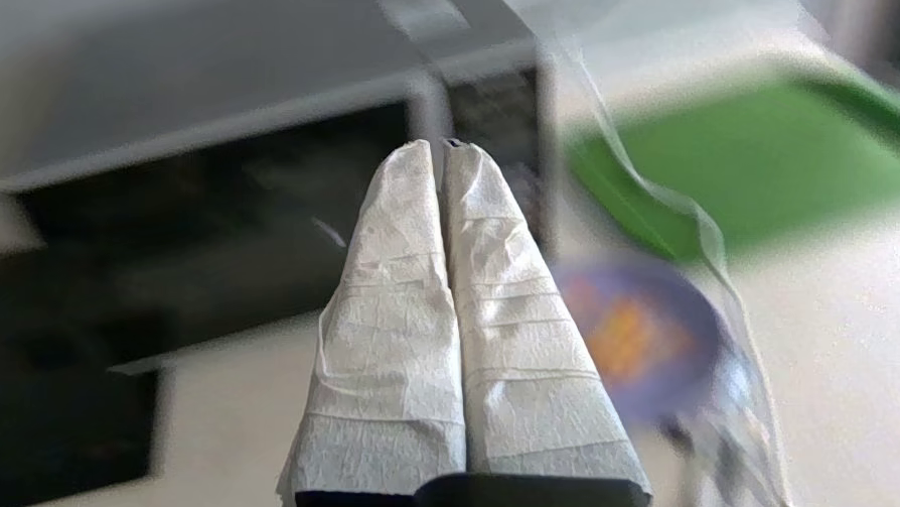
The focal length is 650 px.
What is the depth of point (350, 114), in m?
0.551
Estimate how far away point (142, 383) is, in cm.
68.8
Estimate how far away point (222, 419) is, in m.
0.643
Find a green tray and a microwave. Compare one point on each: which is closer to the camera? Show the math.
Green tray: at (810, 148), depth ≈ 76.7 cm
Microwave: at (243, 95), depth ≈ 55.7 cm
Comparison: 55.7 < 76.7
Closer to the camera: microwave
